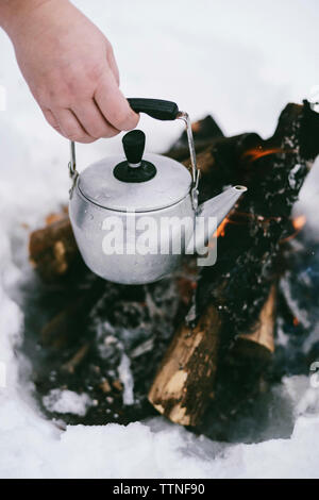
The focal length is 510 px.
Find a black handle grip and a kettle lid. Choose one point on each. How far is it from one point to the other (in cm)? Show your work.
Black handle grip: pixel (155, 107), depth ≈ 49.2 cm
Kettle lid: pixel (135, 179), depth ≈ 52.1 cm
Gap in the image plane ≈ 6.8 cm
Depth gap = 52.1 − 49.2 = 2.9 cm
Distance = √(gap in the image plane² + depth gap²) = √(6.8² + 2.9²) = 7.4 cm
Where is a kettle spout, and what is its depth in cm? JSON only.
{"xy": [216, 213], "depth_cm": 55.3}
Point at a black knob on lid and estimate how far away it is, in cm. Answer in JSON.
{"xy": [134, 160], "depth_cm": 52.0}
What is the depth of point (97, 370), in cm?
67.5
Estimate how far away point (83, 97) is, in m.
0.48
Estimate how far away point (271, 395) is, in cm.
63.9
